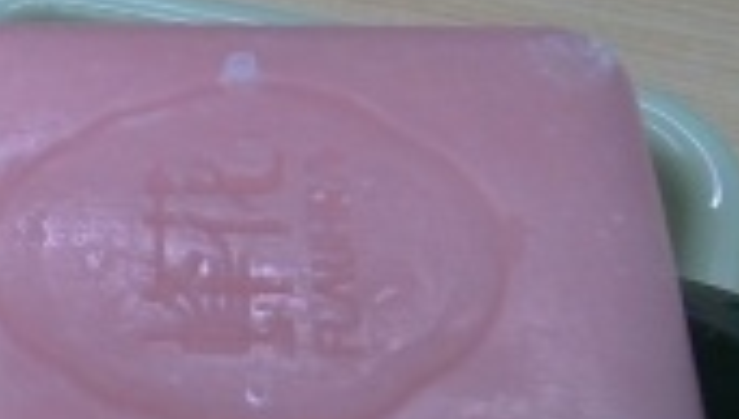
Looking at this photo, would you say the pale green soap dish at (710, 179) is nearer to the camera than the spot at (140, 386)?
No.
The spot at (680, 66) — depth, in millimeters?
187 millimeters.
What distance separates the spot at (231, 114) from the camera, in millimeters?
78 millimeters.
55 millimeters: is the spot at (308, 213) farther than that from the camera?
Yes.
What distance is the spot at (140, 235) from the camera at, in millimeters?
72 millimeters.
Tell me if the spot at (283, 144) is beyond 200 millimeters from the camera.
No.
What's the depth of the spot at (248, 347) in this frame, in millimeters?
70 millimeters.
